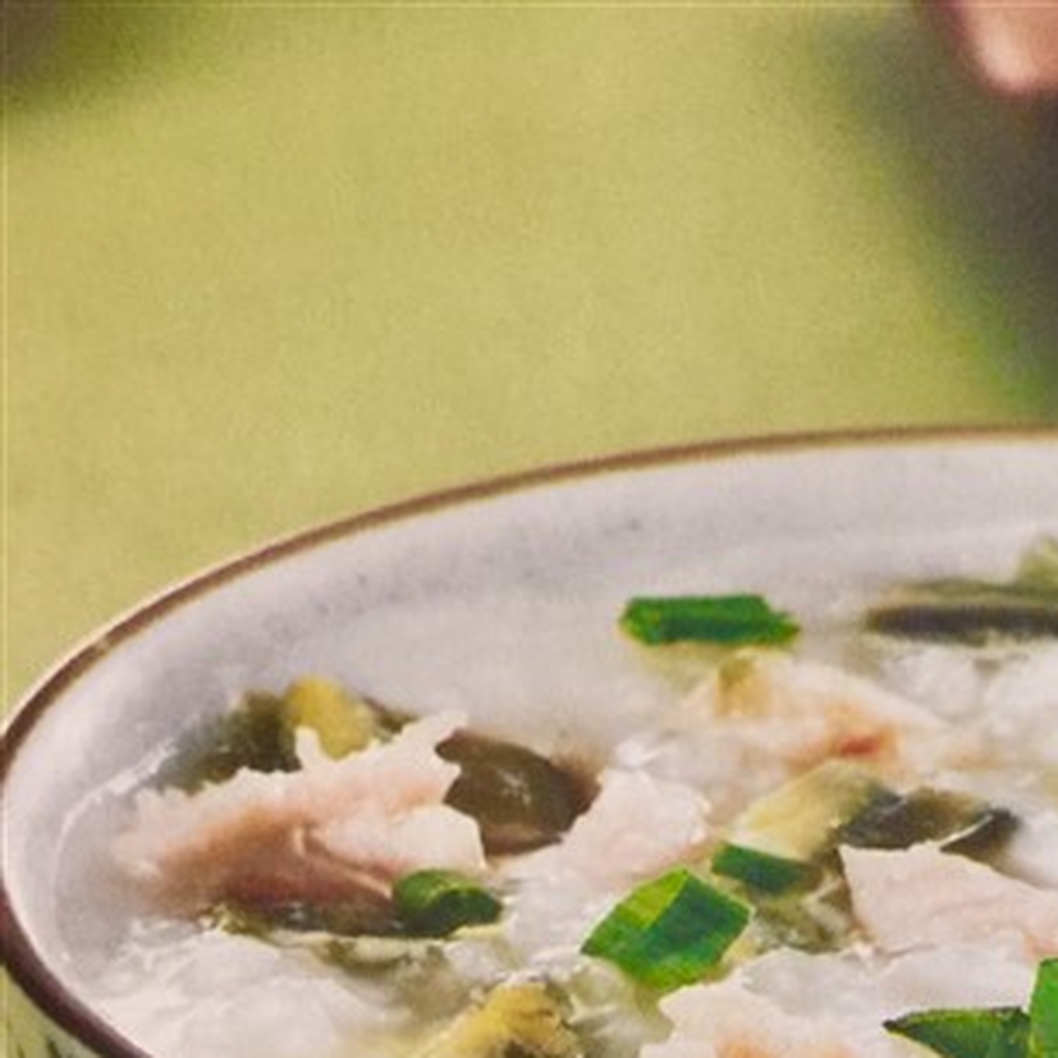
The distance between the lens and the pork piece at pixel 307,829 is 37 cm.
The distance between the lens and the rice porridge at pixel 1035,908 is 36 cm.
